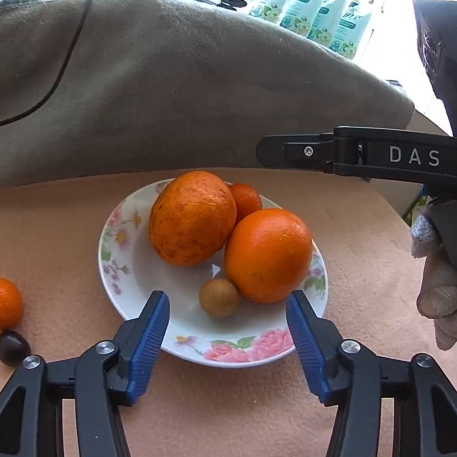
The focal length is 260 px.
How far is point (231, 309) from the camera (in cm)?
17.0
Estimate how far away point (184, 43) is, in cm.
17.2
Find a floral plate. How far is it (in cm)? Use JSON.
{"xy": [253, 336], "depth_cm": 16.5}
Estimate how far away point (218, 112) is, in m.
0.236
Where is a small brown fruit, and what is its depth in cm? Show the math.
Location: (219, 298)
Endpoints: (199, 298), (239, 298)
Size in the image = 239 - 199 = 40 px
Actual size ≈ 2.7 cm
Distance = focal length × actual size / size in the image = 260 × 2.7 / 40 = 17.6 cm
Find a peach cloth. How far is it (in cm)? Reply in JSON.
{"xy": [207, 433], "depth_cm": 12.4}
